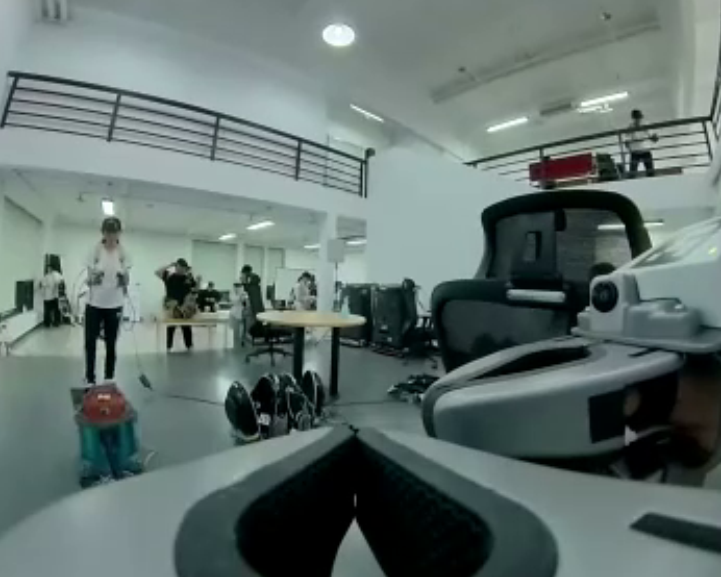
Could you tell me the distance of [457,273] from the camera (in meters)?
4.80

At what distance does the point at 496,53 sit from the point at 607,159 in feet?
10.65

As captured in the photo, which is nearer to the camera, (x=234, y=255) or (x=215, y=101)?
(x=215, y=101)

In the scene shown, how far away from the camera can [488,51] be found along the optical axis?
5.52m

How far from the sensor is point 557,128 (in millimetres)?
7447

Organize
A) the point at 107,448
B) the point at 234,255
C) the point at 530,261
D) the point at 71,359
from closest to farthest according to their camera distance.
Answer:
the point at 530,261
the point at 107,448
the point at 71,359
the point at 234,255

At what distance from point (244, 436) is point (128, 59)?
5.46 meters

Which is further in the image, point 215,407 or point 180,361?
point 180,361

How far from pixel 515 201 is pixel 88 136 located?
201.89 inches

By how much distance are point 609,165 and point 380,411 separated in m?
6.39

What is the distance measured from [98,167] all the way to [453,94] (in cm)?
770.1

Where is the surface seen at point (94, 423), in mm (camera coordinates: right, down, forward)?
(-1311, 690, 1218)

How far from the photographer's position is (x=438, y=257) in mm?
5039

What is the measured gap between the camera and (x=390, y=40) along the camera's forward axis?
5.37 m

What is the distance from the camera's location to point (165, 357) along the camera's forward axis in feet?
12.59

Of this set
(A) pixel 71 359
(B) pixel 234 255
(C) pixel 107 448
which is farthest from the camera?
(B) pixel 234 255

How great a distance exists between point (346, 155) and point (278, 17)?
3017 mm

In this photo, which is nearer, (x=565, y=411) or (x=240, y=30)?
(x=565, y=411)

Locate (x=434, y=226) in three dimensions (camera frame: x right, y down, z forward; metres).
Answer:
(1.230, -1.035, 5.094)

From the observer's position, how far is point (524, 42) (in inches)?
201.34

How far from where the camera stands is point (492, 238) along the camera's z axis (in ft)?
1.98

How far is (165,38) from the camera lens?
148.15 inches

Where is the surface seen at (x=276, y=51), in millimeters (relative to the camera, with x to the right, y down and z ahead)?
(-1541, -4395, 4840)
